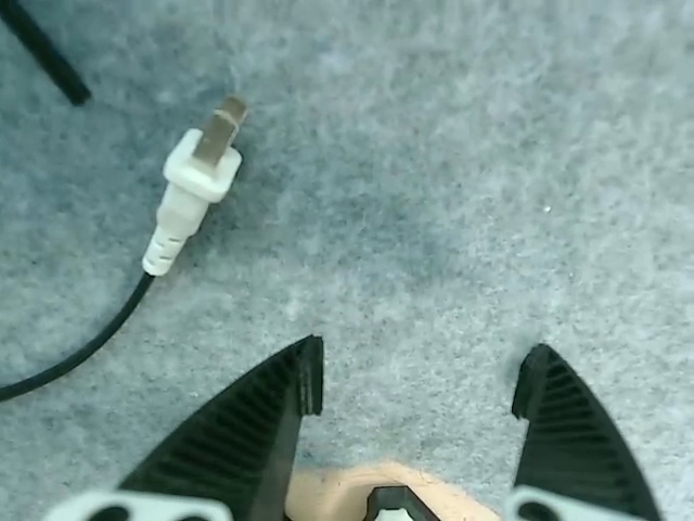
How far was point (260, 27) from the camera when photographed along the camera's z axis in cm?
11.3

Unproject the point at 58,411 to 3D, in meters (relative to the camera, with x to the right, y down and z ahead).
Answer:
(-0.104, 0.052, 0.170)

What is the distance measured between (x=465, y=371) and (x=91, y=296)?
0.385 feet

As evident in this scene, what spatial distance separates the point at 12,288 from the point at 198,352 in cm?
5.8

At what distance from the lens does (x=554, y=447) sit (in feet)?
0.282

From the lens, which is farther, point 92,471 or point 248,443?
point 92,471

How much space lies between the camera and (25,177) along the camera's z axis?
132mm

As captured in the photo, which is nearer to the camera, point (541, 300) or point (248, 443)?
point (248, 443)

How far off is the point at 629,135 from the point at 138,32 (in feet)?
0.396

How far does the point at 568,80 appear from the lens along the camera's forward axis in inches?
4.58

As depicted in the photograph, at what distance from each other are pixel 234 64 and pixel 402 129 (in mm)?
43

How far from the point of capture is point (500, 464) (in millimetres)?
172

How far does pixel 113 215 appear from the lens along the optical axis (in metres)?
0.136

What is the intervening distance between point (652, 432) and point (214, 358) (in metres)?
0.147

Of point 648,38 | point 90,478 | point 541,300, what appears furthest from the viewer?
point 90,478

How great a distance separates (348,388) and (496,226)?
70 millimetres

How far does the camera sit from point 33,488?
0.617 feet

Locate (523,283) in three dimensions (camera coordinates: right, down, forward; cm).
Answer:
(4.7, 0.7, 14.1)

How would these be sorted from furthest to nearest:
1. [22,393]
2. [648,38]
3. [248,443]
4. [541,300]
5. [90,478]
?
[90,478] → [22,393] → [541,300] → [648,38] → [248,443]

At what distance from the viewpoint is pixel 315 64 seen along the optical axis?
0.116m

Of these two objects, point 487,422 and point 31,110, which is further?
point 487,422

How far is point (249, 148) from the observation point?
0.414 feet

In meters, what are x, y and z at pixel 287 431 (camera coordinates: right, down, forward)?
(-0.015, 0.035, 0.101)
